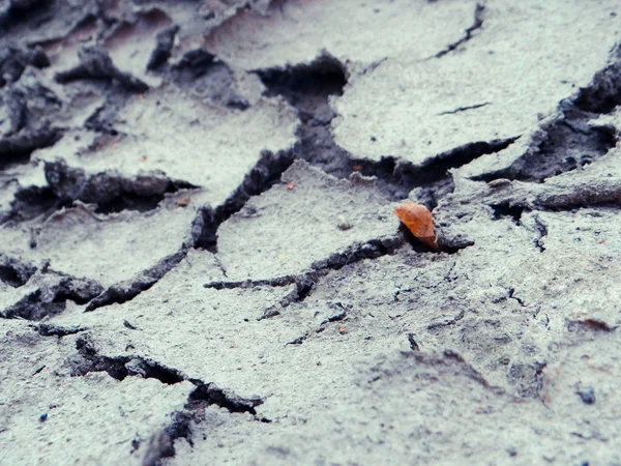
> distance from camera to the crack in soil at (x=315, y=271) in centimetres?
About 36.8cm.
